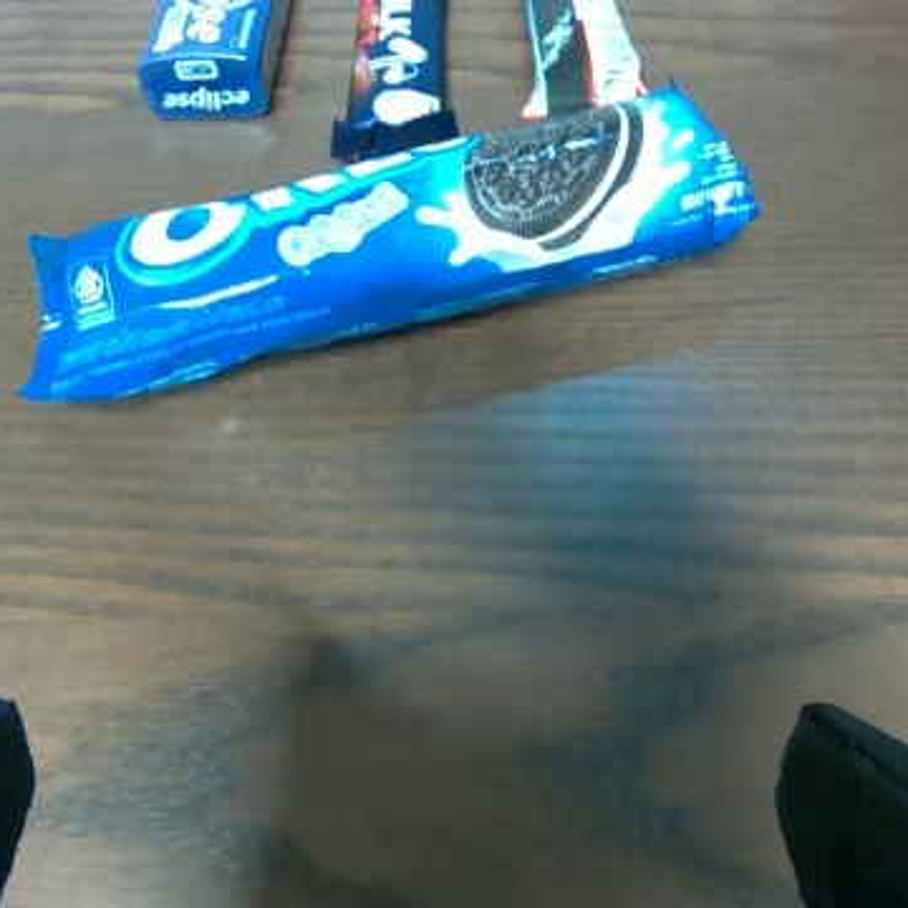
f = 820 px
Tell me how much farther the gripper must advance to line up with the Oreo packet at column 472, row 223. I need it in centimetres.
13 centimetres forward.

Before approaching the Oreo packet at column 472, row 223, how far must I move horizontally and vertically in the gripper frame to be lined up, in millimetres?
It's 19 millimetres to the right and 36 millimetres up in the gripper's frame.

